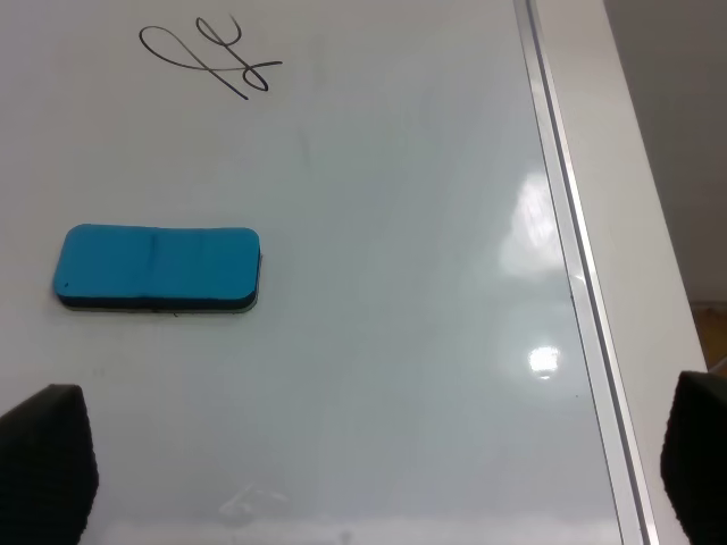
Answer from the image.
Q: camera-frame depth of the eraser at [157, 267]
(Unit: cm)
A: 37.7 centimetres
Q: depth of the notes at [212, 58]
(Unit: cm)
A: 50.8 centimetres
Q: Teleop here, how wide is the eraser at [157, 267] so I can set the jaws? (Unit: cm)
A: 4.8 centimetres
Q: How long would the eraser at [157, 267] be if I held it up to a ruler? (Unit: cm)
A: 10.9 centimetres
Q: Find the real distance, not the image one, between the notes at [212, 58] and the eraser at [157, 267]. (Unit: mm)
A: 204 millimetres
